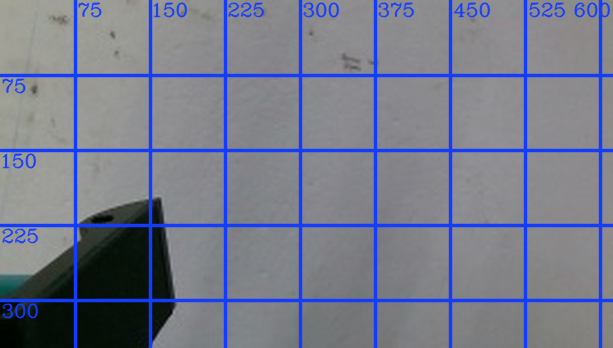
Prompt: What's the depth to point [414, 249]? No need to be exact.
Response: 204 mm

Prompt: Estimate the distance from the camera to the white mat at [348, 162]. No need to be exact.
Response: 207 mm

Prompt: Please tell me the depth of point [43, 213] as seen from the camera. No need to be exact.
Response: 220 mm

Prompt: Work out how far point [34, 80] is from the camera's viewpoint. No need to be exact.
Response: 221 mm

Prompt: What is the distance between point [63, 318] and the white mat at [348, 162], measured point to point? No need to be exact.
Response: 153 mm

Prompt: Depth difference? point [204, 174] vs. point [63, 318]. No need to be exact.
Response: 149 mm

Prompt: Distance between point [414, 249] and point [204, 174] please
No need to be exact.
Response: 97 mm

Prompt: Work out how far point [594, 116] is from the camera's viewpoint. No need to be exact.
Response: 197 mm

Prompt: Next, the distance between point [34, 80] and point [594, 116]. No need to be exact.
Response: 242 mm

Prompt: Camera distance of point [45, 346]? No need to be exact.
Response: 61 mm

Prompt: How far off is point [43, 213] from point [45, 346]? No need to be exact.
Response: 179 mm

